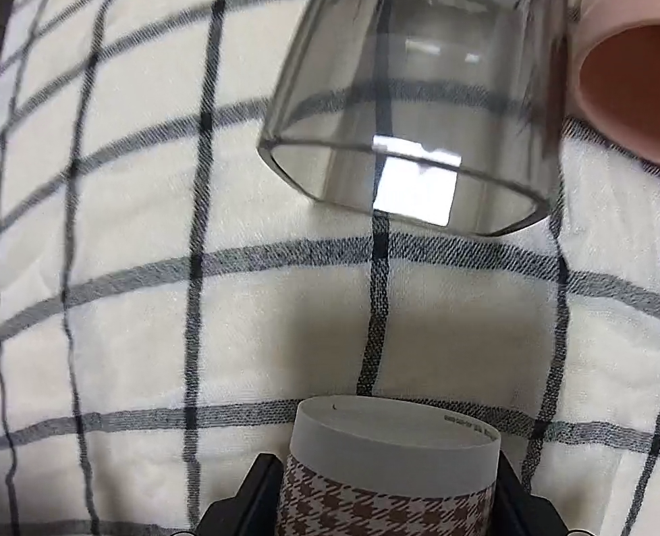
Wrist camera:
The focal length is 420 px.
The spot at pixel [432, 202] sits 122 mm from the camera.
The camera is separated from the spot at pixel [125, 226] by 142 mm.
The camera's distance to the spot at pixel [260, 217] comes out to 134 mm.
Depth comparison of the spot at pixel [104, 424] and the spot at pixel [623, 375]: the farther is the spot at pixel [104, 424].
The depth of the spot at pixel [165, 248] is 139 mm.
